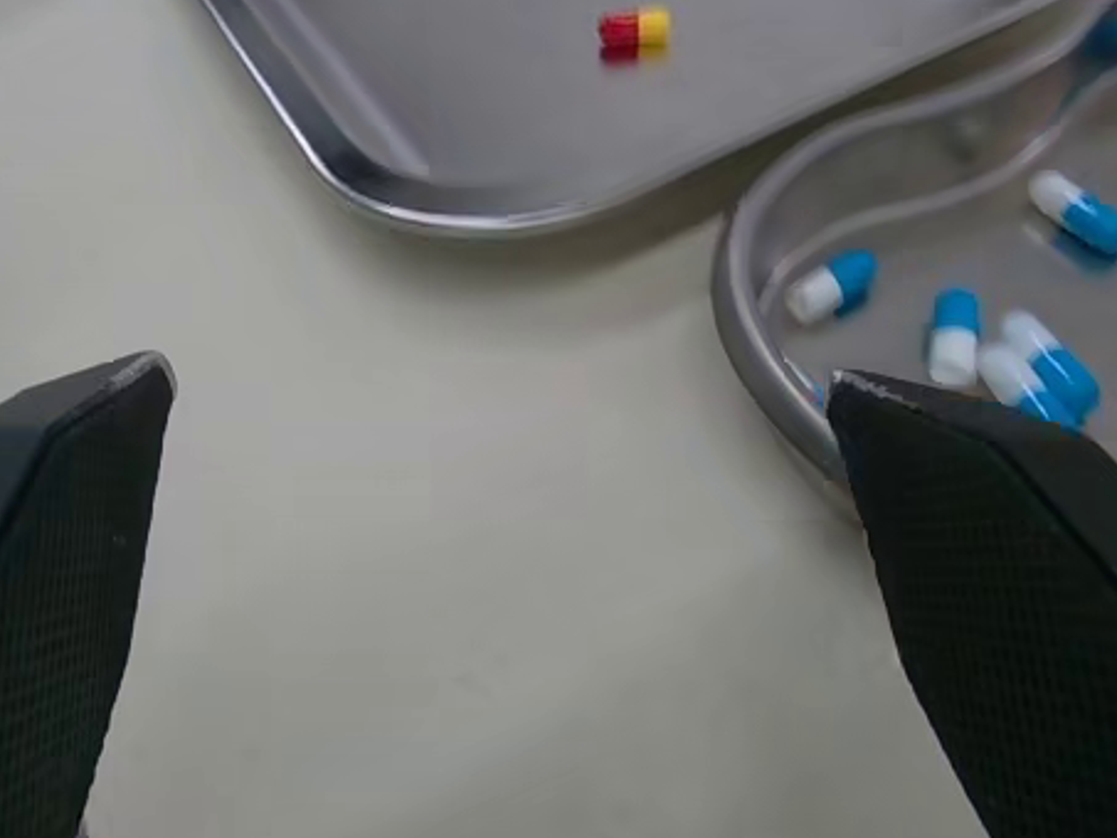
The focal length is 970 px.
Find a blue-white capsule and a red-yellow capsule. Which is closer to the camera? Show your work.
Blue-white capsule: at (1100, 225), depth ≈ 18.4 cm
Red-yellow capsule: at (639, 28), depth ≈ 25.5 cm
Depths: 18.4 < 25.5
Closer: blue-white capsule
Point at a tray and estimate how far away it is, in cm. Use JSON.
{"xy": [918, 186], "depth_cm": 19.1}
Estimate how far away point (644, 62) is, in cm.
25.6
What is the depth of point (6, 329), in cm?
23.2
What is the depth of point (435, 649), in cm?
15.8
